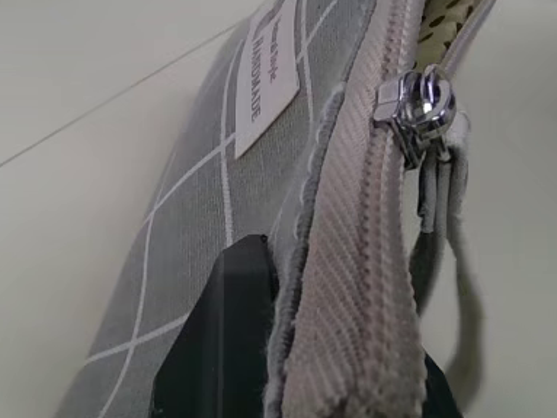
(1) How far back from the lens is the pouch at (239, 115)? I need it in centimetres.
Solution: 14.0 cm.
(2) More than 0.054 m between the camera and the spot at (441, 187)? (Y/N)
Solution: Y.
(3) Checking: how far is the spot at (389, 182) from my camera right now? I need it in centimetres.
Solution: 7.2 cm.
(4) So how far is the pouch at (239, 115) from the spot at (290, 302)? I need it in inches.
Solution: 3.3 in.
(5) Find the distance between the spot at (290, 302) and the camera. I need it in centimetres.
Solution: 6.5 cm.
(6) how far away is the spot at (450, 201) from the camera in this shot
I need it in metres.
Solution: 0.085 m.
